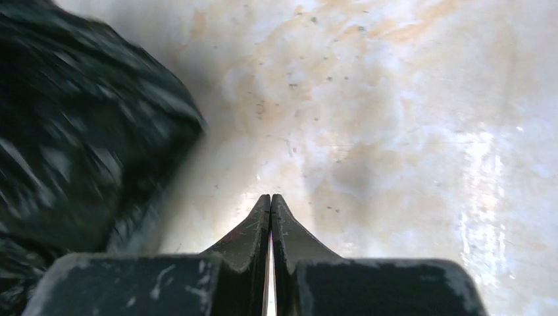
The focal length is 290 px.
Q1. Give an estimate of the distance between the spot at pixel (293, 50) and the spot at pixel (333, 203). Give it in centimeters.
A1. 10.0

Q2. What's the depth to the spot at pixel (276, 78)? Give it in centimeters.
A2. 18.7

Q3. Which is further into the scene, the spot at pixel (172, 175) or the spot at pixel (333, 203)?
A3. spot at pixel (172, 175)

Q4. Which of the spot at pixel (293, 50) and the spot at pixel (512, 236) is at the greater distance from the camera?
A4. spot at pixel (293, 50)

Q5. So how far is the spot at pixel (118, 237) from the spot at pixel (276, 78)? Give it in centimeters.
A5. 15.9

Q6. Find the depth of the spot at pixel (243, 60). Give it in centimeters.
A6. 19.6

Q7. is the spot at pixel (118, 237) further away than 50 cm from cam
A7. no

